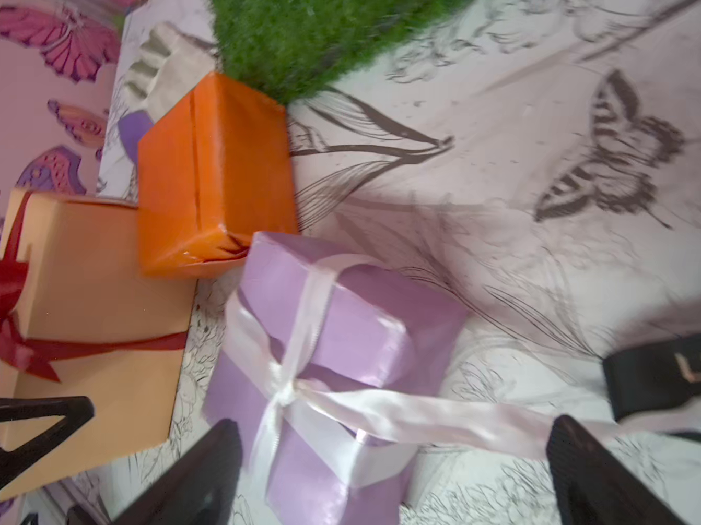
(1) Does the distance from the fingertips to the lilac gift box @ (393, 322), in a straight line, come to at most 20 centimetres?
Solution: yes
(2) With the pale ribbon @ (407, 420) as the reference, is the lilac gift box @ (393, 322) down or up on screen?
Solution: up
